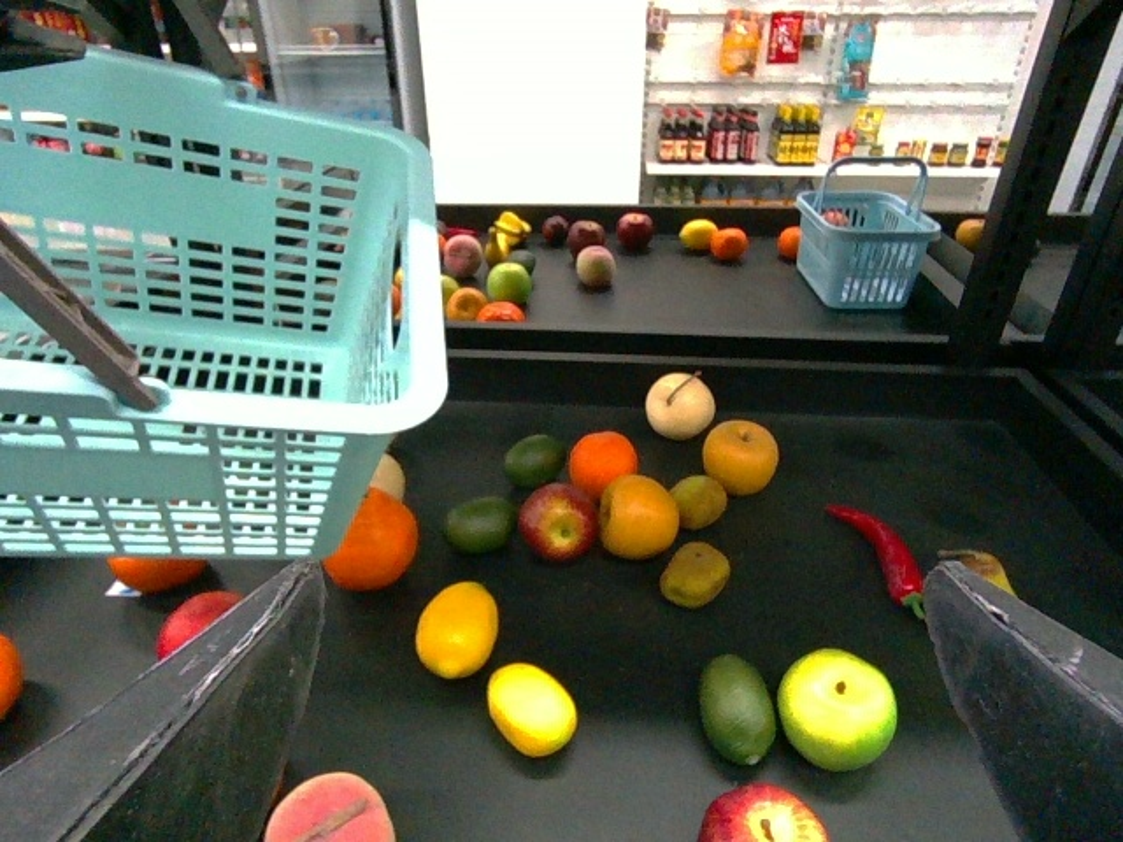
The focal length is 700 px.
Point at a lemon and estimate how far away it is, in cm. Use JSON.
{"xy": [530, 707], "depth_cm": 53.0}
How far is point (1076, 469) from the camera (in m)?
0.81
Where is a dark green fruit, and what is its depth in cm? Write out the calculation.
Position in the image: (737, 707)
Edge pixels: (738, 656), (738, 765)
Size in the image = 765 - 656 = 109 px
Physical size ≈ 8.0 cm
Distance from the camera = focal length · physical size / size in the image = 700 · 8.0 / 109 = 51.4 cm
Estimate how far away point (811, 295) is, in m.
1.42
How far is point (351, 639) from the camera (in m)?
0.63
